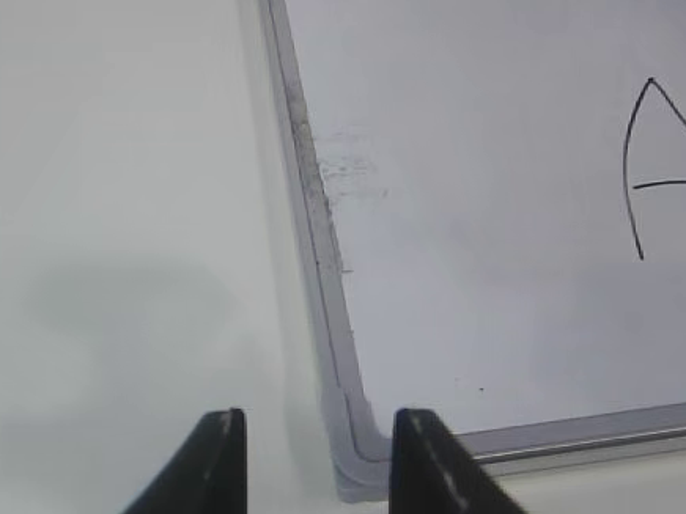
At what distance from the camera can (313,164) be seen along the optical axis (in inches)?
16.82

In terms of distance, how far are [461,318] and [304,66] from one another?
20.6 centimetres

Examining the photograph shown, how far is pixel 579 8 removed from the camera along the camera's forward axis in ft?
1.678

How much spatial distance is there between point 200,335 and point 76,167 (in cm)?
14.5

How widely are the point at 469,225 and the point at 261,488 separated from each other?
168 millimetres

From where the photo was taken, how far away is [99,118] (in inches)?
18.39

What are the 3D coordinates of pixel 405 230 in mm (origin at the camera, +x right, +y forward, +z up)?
(31, 394, 14)

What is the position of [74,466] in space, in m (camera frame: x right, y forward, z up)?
(-0.114, 0.324, -0.089)

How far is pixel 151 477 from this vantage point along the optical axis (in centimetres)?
32.1

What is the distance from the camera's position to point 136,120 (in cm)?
46.5

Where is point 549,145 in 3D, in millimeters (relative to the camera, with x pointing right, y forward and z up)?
(113, 432, 61)

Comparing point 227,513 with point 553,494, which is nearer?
point 227,513

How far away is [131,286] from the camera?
38.4cm

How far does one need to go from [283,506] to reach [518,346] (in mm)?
125

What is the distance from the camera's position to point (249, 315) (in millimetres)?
372

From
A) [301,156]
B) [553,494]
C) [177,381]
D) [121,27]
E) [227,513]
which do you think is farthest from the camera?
[121,27]

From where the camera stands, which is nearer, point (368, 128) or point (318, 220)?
point (318, 220)

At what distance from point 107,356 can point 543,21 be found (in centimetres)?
34.1

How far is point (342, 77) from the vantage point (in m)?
0.473

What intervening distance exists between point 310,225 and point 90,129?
161 mm

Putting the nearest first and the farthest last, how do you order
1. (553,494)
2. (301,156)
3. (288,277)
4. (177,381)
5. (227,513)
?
(227,513) → (553,494) → (177,381) → (288,277) → (301,156)

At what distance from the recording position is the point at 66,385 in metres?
0.349

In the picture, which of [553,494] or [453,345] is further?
[453,345]
